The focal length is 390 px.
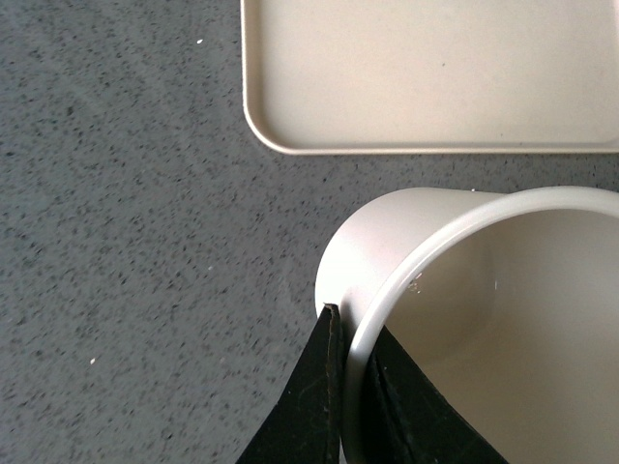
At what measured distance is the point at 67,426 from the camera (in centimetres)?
22.0

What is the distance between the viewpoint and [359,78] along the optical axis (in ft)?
0.878

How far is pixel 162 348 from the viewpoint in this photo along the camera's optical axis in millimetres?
231

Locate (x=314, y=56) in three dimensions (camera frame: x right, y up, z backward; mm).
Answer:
(4, 125, -266)

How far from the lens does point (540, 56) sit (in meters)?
0.288

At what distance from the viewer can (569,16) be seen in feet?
0.973

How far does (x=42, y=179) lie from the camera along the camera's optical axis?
23.3cm

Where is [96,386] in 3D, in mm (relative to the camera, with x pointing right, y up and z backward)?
(-124, -87, -224)

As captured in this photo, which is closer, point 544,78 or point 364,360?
point 364,360

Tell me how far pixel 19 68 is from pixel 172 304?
6.97 inches

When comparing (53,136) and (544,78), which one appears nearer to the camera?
(53,136)

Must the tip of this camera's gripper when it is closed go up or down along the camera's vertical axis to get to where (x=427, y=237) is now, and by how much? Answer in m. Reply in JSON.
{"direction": "up", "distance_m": 0.021}

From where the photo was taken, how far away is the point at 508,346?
154 millimetres

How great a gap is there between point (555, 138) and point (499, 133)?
45 millimetres

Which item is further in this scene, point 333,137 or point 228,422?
point 333,137

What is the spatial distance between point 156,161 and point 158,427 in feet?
0.529

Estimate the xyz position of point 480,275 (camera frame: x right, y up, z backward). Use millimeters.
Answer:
(77, -18, -173)

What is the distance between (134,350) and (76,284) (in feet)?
0.171

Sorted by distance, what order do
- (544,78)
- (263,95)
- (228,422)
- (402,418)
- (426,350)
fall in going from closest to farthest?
1. (402,418)
2. (426,350)
3. (228,422)
4. (263,95)
5. (544,78)

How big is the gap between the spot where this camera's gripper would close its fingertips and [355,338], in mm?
24

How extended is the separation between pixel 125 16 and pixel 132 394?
0.242m

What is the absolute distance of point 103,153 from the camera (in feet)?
0.786

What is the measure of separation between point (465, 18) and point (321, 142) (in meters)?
0.149

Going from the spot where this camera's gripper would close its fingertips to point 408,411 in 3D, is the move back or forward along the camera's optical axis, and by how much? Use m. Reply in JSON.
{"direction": "back", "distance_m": 0.037}

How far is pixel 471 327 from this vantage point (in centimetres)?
17.0

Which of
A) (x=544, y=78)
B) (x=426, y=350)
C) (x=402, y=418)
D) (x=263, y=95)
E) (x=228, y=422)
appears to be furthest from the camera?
(x=544, y=78)

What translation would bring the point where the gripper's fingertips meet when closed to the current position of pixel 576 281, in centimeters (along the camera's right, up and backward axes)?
(8.2, 0.6, -2.7)
